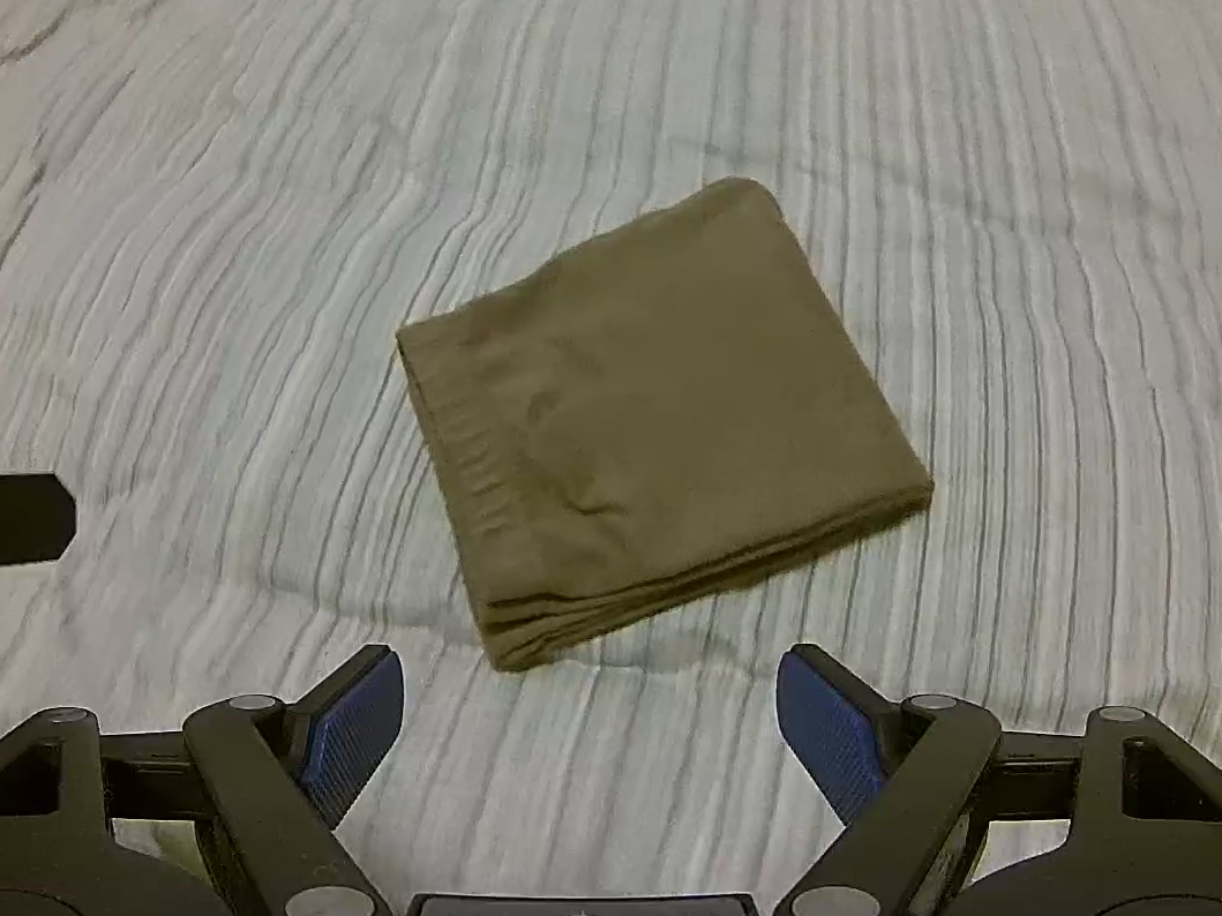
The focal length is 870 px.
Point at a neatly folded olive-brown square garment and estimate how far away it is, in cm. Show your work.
Pixel: (659, 412)
Opposite edges: (444, 502), (848, 336)
Size in the image = √((848 − 444)² + (502 − 336)²) = 437 px
Physical size ≈ 20.5 cm
Distance from the camera = focal length × physical size / size in the image = 870 × 20.5 / 437 = 40.8 cm
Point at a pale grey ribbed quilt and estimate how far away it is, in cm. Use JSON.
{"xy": [699, 2], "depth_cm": 55.4}
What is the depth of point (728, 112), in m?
0.504
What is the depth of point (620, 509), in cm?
37.8
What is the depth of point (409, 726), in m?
0.350
